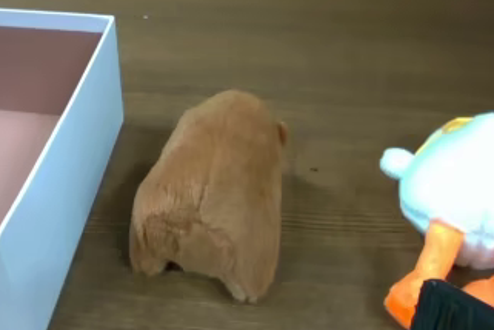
[request] The white plush toy, relative to the gripper: left side or right side?
A) right
B) left
[reply] A
[request] The brown plush, relative to the gripper: left side or right side?
A) left
B) right
[reply] B
[request] How much further along its pointing direction must the tool tip go to reach the level of the brown plush?
A) 0.128 meters
B) 0.067 meters
[reply] A
[request] Teleop check — nudging the hand 0.3 meters forward, would it still be short of the white plush toy?
A) No
B) Yes
[reply] A
